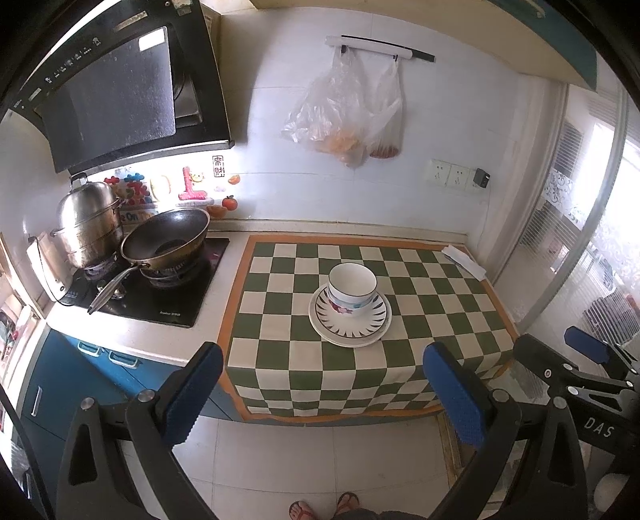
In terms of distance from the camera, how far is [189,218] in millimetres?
741

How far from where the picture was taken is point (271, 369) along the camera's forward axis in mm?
508

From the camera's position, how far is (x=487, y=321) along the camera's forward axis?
2.099 feet

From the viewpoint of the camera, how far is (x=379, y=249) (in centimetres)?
88.7

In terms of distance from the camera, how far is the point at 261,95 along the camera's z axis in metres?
0.599

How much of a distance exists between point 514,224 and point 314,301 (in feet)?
2.670

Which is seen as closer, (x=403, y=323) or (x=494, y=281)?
(x=403, y=323)

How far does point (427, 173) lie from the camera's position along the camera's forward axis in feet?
2.559

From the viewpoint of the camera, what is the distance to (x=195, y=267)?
0.724 metres

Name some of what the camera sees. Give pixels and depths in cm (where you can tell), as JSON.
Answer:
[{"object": "steel steamer pot", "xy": [88, 228]}, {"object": "wok", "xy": [166, 244], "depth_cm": 71.5}, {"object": "green checked cloth", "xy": [420, 312], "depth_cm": 66.4}, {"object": "white bowl", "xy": [352, 285], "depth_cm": 57.4}, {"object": "range hood", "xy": [116, 92]}, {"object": "folded white cloth", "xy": [464, 260], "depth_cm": 84.8}]

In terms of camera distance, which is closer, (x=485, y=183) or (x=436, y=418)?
(x=485, y=183)

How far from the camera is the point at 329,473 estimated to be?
870 mm

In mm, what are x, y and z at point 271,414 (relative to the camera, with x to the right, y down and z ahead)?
(-161, 462, 675)

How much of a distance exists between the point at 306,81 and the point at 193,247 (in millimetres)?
590

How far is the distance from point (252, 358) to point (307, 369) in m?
0.128

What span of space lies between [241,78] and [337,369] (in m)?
0.858

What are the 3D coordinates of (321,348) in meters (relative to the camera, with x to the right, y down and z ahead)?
(-0.001, 0.186, 0.559)

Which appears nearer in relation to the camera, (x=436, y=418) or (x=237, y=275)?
(x=237, y=275)
